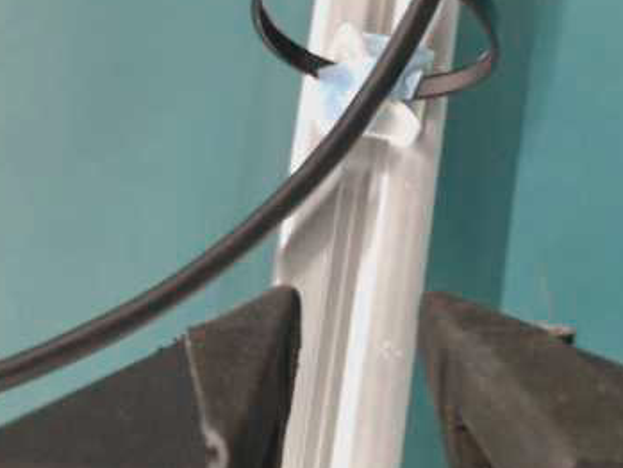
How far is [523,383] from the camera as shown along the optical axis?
0.332 ft

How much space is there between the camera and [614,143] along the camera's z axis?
0.260 metres

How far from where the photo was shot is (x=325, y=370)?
23.0 centimetres

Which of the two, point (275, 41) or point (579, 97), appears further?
point (579, 97)

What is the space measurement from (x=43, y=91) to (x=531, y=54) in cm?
10.9

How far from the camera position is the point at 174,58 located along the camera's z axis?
0.259 metres

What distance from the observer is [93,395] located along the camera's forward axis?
0.320ft

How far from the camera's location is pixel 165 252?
0.814ft

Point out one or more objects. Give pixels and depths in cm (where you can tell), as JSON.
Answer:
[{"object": "wire", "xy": [195, 263]}, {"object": "frame bar", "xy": [347, 424], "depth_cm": 22.3}, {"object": "small pale blue-white clip", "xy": [341, 90], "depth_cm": 22.1}]

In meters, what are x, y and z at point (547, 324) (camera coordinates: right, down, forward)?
(0.051, 0.019, 0.249)

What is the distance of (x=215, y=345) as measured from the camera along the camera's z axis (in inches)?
4.48

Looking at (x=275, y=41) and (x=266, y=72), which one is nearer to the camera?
(x=275, y=41)

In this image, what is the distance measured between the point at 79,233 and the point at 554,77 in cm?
11.1

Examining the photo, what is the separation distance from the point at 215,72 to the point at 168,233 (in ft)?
0.124

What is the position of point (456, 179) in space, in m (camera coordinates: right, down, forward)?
(0.032, -0.012, 0.255)

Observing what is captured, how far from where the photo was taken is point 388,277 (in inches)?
8.97
